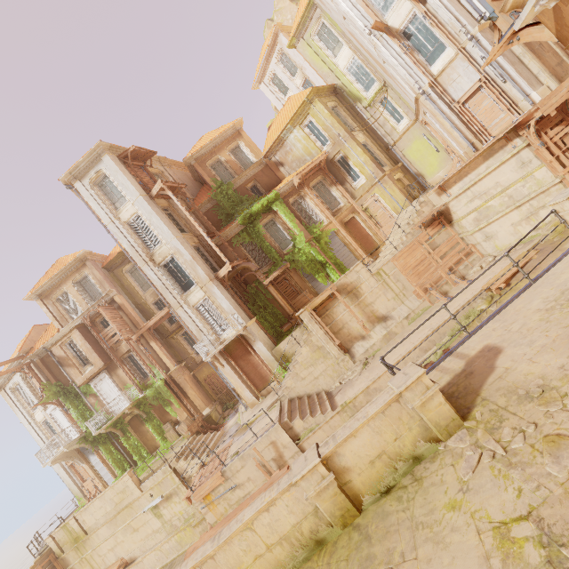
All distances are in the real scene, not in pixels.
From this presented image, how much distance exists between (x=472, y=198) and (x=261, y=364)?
15.6 m

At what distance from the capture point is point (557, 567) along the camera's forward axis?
8.93 ft

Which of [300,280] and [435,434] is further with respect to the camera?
[300,280]

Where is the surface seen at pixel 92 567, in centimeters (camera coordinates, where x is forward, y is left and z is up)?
(1827, 1236, -1818)

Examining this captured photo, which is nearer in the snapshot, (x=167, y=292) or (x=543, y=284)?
(x=543, y=284)

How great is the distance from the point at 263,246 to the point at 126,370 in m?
15.2

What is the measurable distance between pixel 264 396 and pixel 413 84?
2089 cm

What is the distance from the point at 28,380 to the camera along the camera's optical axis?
24312 millimetres

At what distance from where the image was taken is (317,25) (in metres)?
22.5

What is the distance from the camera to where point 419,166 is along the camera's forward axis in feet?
73.5

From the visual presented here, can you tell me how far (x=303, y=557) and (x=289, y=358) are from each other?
1425 centimetres

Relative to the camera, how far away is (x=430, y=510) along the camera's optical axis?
160 inches

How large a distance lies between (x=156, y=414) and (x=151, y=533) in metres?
7.75

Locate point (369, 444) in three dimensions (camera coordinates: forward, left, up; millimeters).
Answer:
(4992, -1490, -2800)

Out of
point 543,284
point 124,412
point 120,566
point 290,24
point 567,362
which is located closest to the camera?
point 567,362

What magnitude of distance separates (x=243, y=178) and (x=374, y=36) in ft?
43.7

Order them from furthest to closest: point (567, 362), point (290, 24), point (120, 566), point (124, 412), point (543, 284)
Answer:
1. point (290, 24)
2. point (124, 412)
3. point (120, 566)
4. point (543, 284)
5. point (567, 362)

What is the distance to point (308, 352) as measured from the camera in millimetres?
16656

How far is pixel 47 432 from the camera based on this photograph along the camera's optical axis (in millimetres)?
24797

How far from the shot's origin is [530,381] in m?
4.70

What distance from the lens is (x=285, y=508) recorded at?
16.3 ft

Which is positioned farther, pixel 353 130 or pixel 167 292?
pixel 353 130

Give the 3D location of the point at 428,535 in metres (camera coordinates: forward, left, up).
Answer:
(3.81, -1.92, -3.36)
